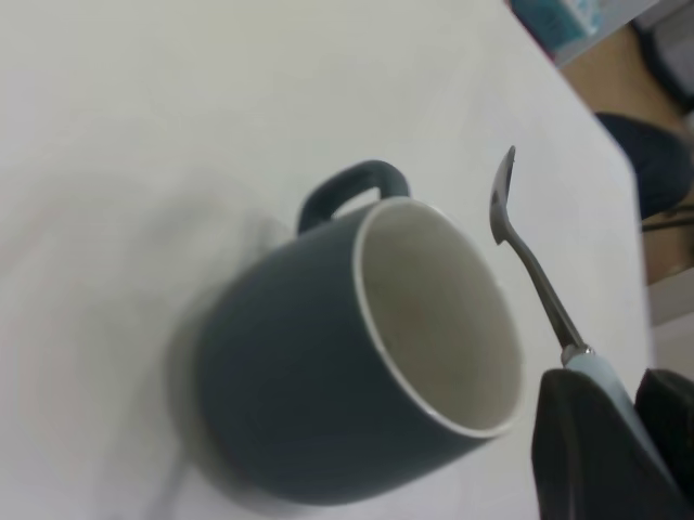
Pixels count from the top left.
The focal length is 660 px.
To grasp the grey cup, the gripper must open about 0.113 m.
